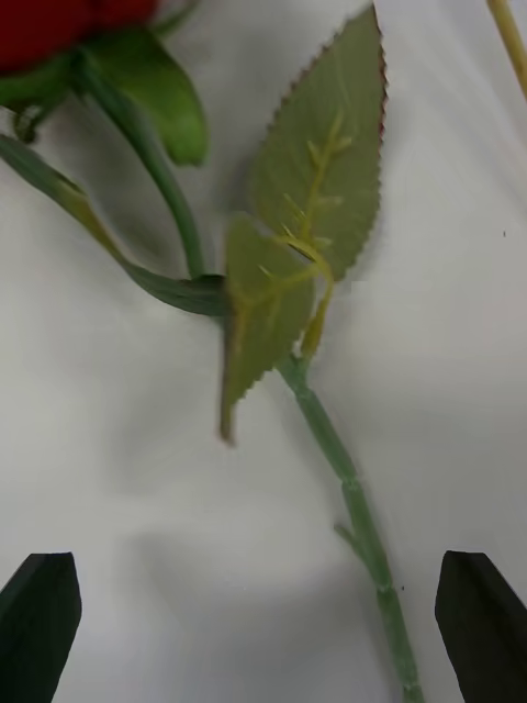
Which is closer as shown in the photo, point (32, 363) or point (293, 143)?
point (293, 143)

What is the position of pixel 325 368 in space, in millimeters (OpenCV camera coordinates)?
(18, 5, 121)

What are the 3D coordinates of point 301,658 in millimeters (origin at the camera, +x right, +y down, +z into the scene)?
(12, 95, 131)

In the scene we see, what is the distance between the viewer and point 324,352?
0.12 meters

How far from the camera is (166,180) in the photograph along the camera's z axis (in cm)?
11.5

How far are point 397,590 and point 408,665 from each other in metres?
0.03

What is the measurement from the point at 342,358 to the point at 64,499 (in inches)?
3.65

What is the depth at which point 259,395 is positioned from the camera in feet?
0.40

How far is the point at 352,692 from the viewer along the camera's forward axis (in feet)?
0.43

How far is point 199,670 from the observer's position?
133 mm

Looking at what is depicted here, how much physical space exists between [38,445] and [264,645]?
9.2cm

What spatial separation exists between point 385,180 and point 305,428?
72mm

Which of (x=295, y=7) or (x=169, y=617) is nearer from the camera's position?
(x=295, y=7)

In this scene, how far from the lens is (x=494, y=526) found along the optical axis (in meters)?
0.12

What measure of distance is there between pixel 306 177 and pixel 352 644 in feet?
0.44

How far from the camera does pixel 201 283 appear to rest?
4.39 inches

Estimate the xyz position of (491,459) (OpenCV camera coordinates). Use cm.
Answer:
(6.6, 3.1, 12.2)

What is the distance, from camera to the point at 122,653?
134mm

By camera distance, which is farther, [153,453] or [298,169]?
[153,453]

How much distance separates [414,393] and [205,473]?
0.06 metres

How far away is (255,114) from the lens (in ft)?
0.38
